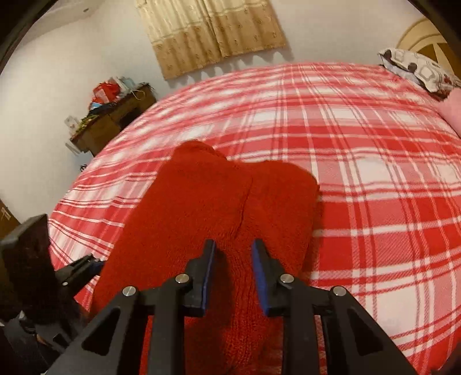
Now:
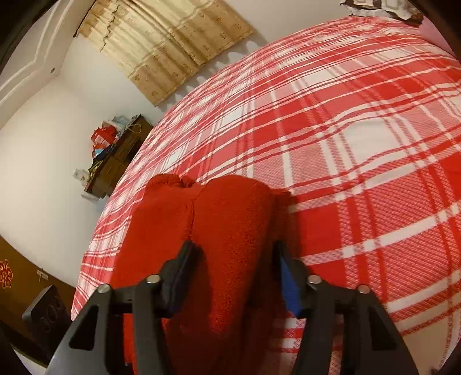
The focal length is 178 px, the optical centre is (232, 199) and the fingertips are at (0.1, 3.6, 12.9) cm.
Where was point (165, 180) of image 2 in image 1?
[203, 147]
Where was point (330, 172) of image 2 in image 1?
[344, 183]
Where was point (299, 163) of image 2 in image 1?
[323, 171]
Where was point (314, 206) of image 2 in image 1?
[332, 200]
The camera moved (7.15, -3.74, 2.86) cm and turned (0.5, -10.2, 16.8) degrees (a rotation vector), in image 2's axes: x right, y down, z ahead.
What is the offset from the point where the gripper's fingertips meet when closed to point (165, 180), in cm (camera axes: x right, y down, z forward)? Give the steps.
In image 1: (203, 147)
Lens distortion: small
Without the rotation = (203, 147) rotated by (-0.5, 10.2, -16.8) degrees = (221, 155)
Shift in x = 221 - 165 = 56 px
Pixels from centre = 221 - 232 = -11 px
Depth = (focal length * move right - pixels from centre * move ahead) / shift = (178 * 7.15 - (-11) * 2.86) / 56 = (1272.7 - (-31.46)) / 56 = 1304.16 / 56 = 23.3 cm
Right of the camera ≈ -9.2 cm
Down from the camera ≈ -2.5 cm
From the fingertips = (right, down, depth) - fingertips = (-9.2, -2.5, 23.3) - (0.1, 3.6, 12.9) = (-9.3, -6.1, 10.4) cm
Is that point where the fingertips would close? no
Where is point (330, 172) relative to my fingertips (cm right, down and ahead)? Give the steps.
In image 1: (344, 183)
Lens distortion: too large to triangulate
Estimated depth ≈ 12.1 cm
Right of the camera ≈ 7.6 cm
Down from the camera ≈ -2.0 cm
From the fingertips = (right, down, depth) - fingertips = (7.6, -2.0, 12.1) - (0.1, 3.6, 12.9) = (7.5, -5.6, -0.8) cm
Is that point where the fingertips would close? no
